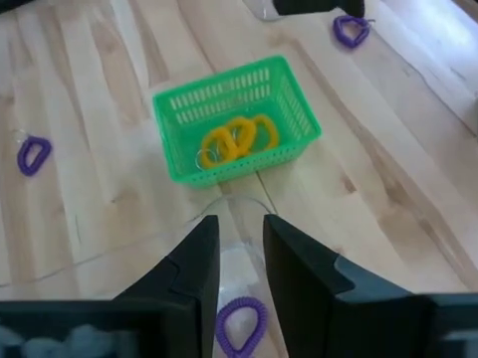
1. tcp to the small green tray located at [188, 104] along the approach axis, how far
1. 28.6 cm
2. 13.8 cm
1.
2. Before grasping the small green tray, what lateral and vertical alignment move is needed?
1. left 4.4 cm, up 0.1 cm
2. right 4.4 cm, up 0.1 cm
1.
